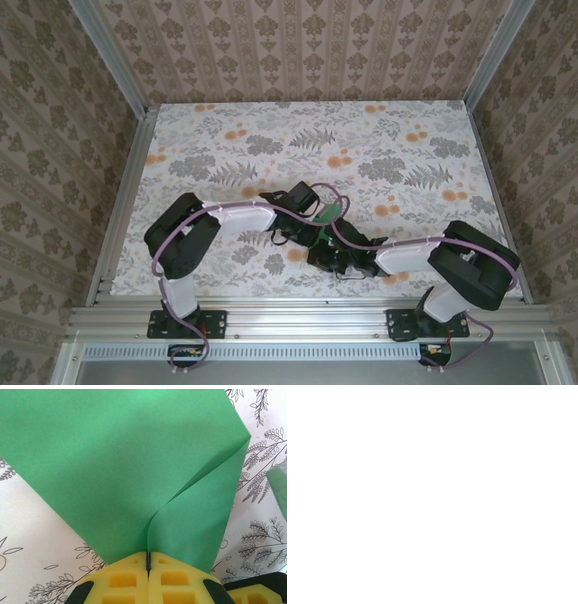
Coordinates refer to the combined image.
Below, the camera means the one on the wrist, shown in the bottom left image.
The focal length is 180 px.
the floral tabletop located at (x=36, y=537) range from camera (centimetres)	7.6
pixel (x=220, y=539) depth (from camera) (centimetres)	10.8
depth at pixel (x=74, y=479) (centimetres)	7.6
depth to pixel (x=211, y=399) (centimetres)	9.0
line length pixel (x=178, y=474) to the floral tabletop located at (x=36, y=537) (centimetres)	7.3
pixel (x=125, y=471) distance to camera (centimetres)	8.2
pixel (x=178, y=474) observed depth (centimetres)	9.1
